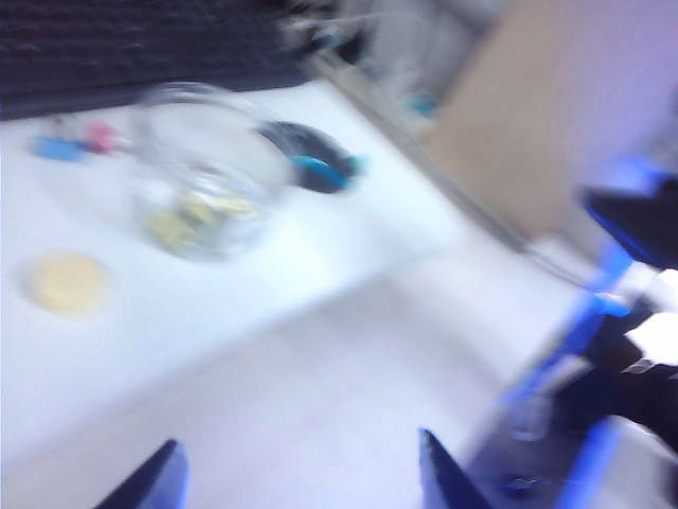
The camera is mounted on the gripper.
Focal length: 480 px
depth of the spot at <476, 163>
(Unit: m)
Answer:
0.621 m.
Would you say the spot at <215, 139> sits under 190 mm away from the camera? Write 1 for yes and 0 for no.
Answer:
0
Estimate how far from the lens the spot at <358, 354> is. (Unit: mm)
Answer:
Looks like 389 mm.
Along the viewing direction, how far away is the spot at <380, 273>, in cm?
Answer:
Somewhere near 37.9 cm.
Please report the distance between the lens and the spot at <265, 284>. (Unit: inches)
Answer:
Depth: 12.5 in.
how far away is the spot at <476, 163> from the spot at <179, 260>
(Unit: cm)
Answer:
They're about 43.6 cm apart.
